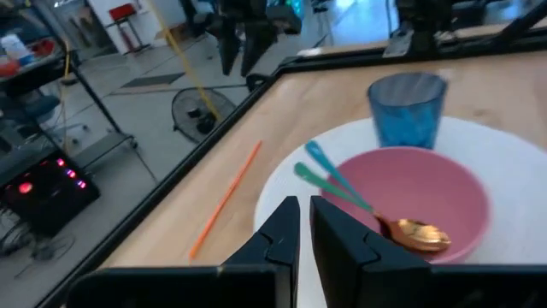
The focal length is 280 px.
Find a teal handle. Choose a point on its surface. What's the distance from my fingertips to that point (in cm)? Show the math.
Where the fingertips would meet: pixel (301, 205), depth ≈ 11.0 cm
Teal handle: pixel (302, 171), depth ≈ 29.5 cm
Forward = object depth - fingertip depth = 29.5 - 11.0 = 18.5 cm
Right of the fingertips ≈ 1.9 cm
Down from the fingertips ≈ -0.4 cm
Distance = √(forward² + right² + down²) = √(18.5² + 1.9² + (-0.4)²) = 18.6 cm
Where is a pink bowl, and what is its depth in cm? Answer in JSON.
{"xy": [414, 185], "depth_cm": 30.4}
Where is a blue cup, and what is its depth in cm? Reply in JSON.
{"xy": [407, 93], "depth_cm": 35.8}
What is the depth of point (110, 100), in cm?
468.2
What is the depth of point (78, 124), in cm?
369.9
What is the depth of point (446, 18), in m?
0.571
